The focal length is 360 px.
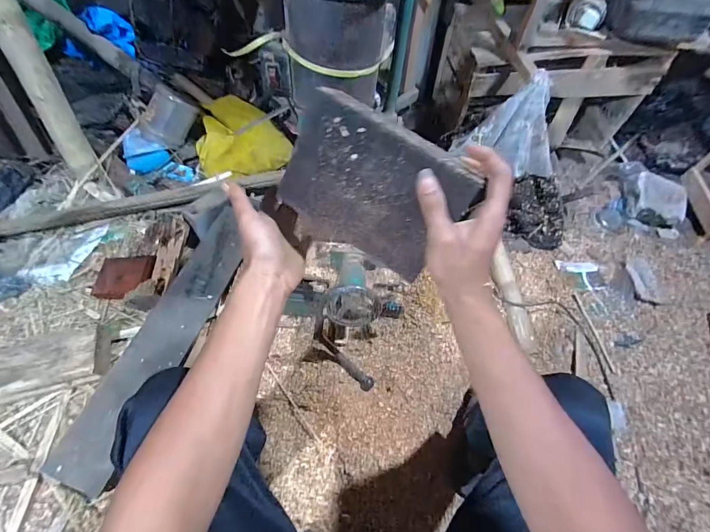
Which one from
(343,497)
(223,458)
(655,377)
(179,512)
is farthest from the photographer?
(655,377)

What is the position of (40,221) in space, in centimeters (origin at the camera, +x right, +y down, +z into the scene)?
(-92.4, -13.0, 106.4)

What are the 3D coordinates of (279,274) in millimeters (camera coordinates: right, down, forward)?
(-78, 9, 377)

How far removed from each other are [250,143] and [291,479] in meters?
0.95

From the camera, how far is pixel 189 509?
275mm

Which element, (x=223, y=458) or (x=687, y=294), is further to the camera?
(x=687, y=294)

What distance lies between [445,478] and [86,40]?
1.59 meters

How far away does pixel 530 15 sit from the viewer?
3.093 ft

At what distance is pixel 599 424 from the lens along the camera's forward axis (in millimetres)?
400

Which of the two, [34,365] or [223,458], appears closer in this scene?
[223,458]

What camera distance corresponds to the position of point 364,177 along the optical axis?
14.06 inches

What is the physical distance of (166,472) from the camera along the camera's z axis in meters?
0.28

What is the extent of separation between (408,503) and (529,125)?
1.01m

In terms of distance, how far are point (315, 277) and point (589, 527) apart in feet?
2.06

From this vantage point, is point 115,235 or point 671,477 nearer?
point 671,477

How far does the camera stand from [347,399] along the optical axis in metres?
0.83

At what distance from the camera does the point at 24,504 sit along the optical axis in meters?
0.69

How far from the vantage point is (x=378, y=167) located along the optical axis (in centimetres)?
34.8

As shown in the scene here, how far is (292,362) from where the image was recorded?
0.88 metres

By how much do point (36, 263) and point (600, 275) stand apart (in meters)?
1.64

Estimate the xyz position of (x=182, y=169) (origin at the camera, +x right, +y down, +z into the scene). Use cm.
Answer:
(-60.2, -33.6, 126.8)

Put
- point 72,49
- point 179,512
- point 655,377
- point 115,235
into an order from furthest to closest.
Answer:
point 72,49
point 115,235
point 655,377
point 179,512

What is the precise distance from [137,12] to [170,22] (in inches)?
3.91
